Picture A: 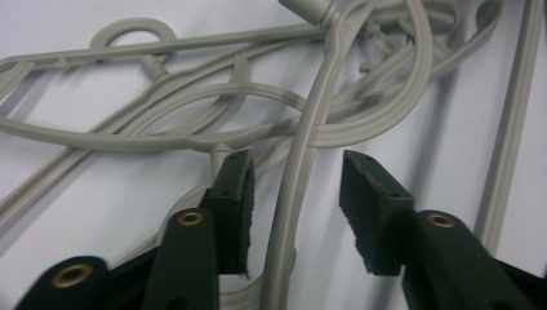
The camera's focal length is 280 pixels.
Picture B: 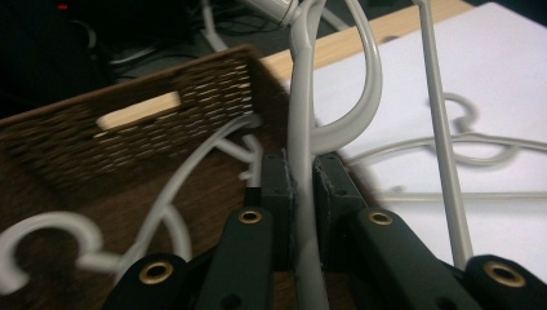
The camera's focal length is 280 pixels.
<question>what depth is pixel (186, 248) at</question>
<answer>It's roughly 28.8 centimetres from the lens.</answer>
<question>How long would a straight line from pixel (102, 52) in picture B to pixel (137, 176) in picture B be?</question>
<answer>About 140.7 centimetres.</answer>
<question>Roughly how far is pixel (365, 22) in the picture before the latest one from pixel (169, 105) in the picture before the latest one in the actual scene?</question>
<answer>That's roughly 16.3 centimetres.</answer>
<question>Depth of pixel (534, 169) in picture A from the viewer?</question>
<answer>That's 18.5 centimetres.</answer>
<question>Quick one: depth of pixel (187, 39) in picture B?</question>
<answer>Depth: 153.6 centimetres.</answer>
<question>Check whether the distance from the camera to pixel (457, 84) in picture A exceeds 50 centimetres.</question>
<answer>No</answer>
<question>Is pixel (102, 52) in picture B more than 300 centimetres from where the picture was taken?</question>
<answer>No</answer>
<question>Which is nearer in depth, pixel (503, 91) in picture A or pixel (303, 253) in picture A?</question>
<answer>Pixel (303, 253) in picture A.</answer>
